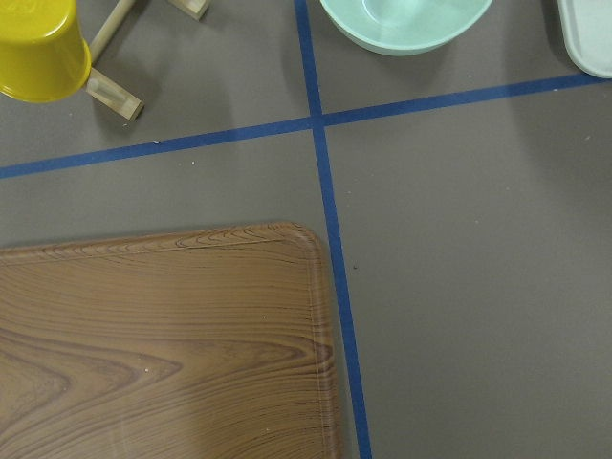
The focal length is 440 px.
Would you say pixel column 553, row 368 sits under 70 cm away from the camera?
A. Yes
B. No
A. Yes

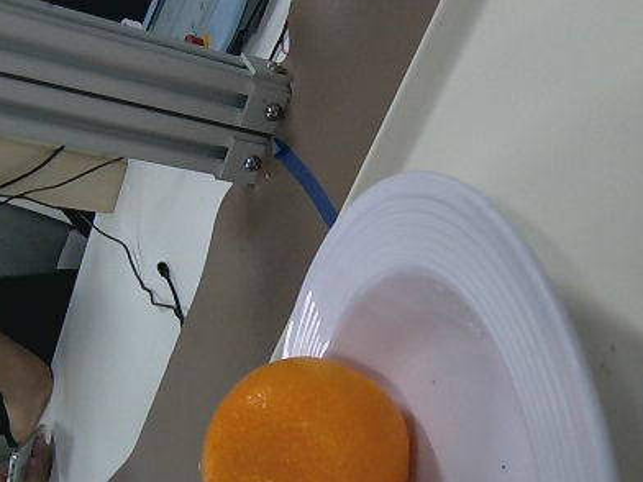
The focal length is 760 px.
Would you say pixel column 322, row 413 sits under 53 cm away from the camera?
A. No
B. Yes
B. Yes

